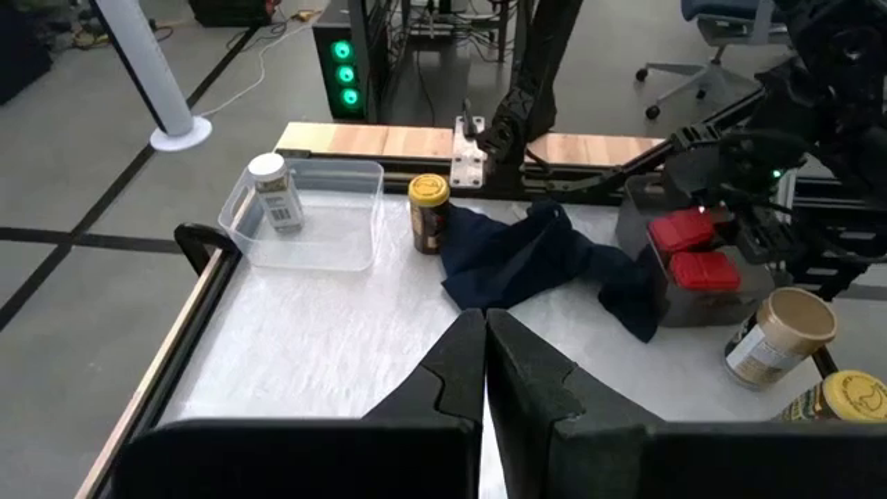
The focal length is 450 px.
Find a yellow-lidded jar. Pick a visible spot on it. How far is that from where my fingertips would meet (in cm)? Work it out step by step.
Where the fingertips would meet: pixel (488, 332), depth ≈ 11.0 cm
Yellow-lidded jar: pixel (430, 187), depth ≈ 55.5 cm
Ahead = object depth − fingertip depth = 55.5 − 11.0 = 44.5 cm
Right of the fingertips ≈ -3.0 cm
Down from the fingertips ≈ -10.0 cm
Straight-line distance = √(ahead² + right² + down²) = √(44.5² + (-3.0)² + (-10.0)²) = 45.7 cm
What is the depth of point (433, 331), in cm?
54.2
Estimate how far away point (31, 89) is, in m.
2.57
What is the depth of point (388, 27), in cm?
233.4
